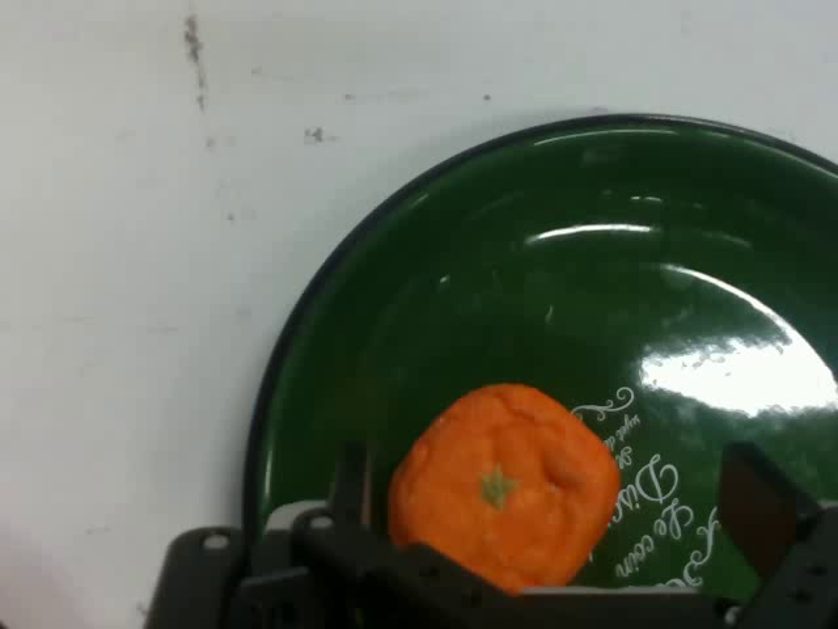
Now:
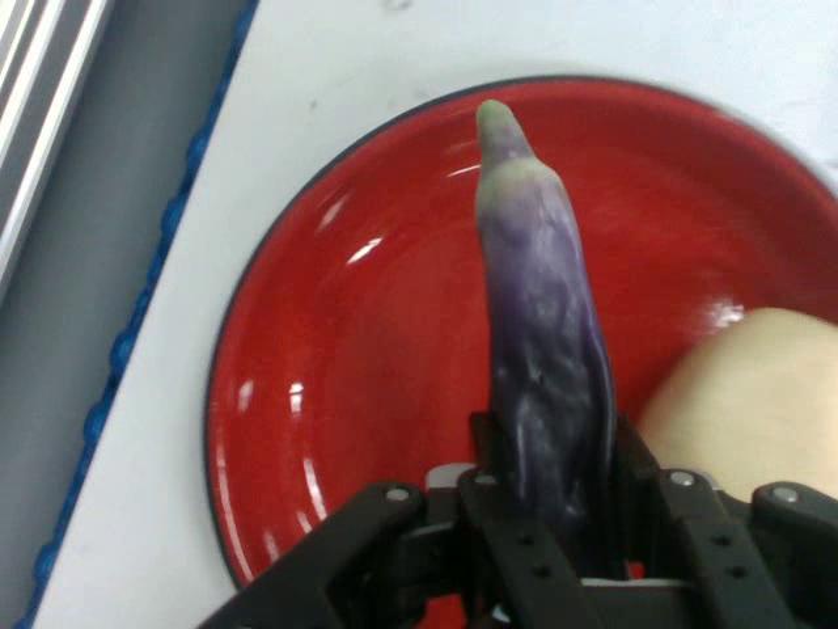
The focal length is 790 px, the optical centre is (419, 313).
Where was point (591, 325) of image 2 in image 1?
out of view
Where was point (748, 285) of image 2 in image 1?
out of view
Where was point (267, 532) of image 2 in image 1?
out of view
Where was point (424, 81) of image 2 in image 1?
out of view
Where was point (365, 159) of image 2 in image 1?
out of view
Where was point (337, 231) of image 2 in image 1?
out of view
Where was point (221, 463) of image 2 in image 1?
out of view
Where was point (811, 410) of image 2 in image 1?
out of view
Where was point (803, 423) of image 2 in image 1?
out of view
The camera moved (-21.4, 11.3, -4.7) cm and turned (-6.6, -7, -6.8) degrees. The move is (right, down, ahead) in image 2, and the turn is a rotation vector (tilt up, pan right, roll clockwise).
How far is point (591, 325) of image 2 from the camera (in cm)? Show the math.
In image 1: out of view, so can't triangulate
Depth by eye ≈ 16.2 cm
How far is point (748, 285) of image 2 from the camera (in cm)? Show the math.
In image 1: out of view, so can't triangulate
Depth by eye ≈ 29.4 cm
